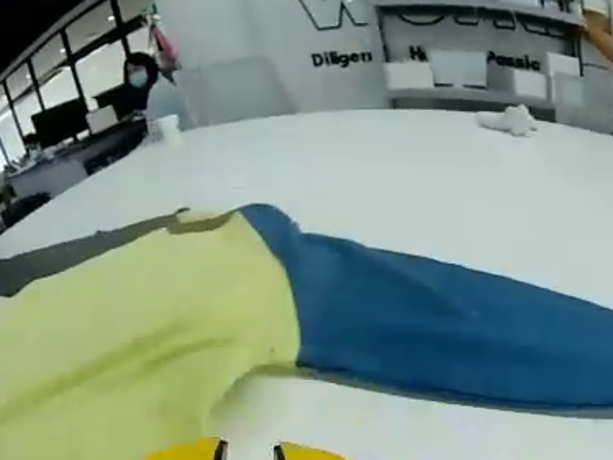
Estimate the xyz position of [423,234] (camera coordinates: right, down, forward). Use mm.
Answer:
(110, 2, 312)

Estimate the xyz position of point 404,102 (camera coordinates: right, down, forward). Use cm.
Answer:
(70.1, -89.8, 225.3)

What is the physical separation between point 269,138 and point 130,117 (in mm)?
2290

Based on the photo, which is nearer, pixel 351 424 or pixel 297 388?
pixel 351 424

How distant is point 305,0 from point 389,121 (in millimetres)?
2075

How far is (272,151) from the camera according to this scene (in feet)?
2.153

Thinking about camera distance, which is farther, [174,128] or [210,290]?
[174,128]

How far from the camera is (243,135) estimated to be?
0.874 metres

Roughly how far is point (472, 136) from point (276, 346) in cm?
61.5

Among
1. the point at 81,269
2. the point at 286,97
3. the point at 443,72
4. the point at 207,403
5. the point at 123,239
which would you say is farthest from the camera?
the point at 443,72

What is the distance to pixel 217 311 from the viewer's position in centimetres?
23.5

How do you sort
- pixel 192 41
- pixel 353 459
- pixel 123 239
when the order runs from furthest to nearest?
pixel 192 41 > pixel 123 239 > pixel 353 459

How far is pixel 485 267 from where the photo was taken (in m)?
0.258

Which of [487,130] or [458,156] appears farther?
[487,130]

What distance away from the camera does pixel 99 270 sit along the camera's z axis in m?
0.325

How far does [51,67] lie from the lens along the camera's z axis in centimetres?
353.1

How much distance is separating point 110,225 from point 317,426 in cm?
44.1

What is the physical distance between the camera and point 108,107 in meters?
2.365

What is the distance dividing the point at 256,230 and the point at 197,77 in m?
1.145

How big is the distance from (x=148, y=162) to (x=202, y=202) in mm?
449

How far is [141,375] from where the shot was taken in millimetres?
188

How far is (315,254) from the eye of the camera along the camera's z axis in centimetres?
29.7

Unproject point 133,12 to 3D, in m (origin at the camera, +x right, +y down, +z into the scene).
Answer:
(-1.728, -2.545, 2.968)
